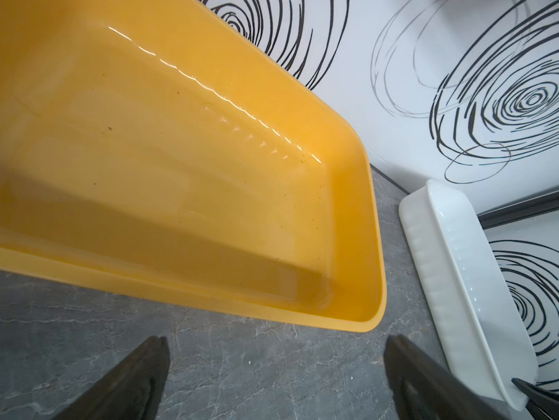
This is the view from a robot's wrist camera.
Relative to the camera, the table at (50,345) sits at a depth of 0.140m.
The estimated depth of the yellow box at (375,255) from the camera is 0.250m.
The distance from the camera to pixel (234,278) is 0.223m.
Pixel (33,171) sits 0.161m from the camera.
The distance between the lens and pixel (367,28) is 0.340m.
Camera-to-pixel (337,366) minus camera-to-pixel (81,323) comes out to 0.112m.
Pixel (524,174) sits 0.546m from the camera.
